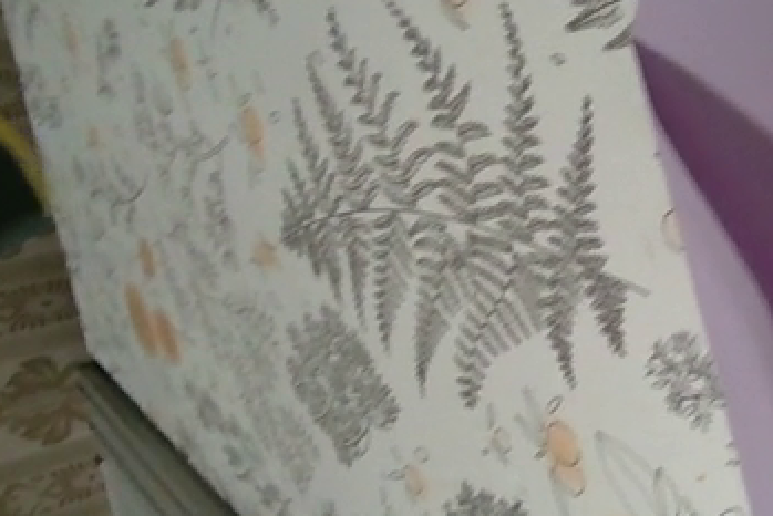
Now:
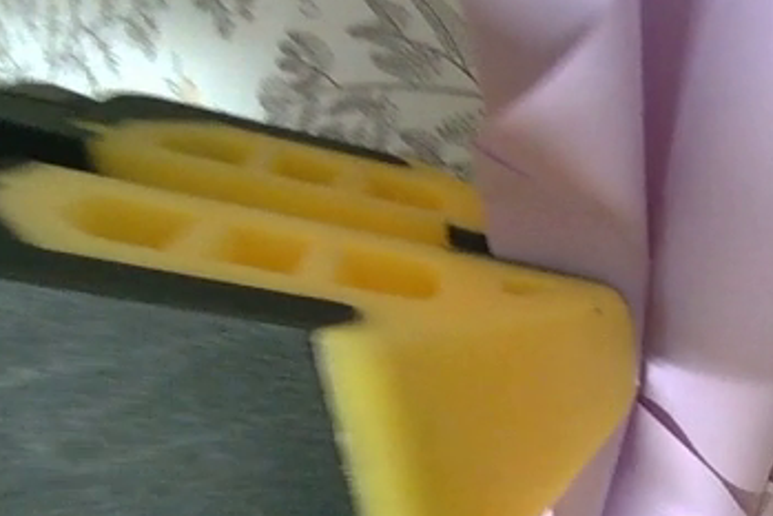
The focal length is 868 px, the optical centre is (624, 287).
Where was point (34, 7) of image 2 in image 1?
out of view
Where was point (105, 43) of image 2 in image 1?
out of view
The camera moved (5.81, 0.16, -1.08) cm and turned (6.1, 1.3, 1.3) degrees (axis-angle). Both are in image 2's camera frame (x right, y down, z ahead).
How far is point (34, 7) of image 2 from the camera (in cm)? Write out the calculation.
In image 1: out of view, so can't triangulate
Depth by eye ≈ 26.5 cm
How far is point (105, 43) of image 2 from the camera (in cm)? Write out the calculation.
In image 1: out of view, so can't triangulate
Depth by eye ≈ 22.6 cm
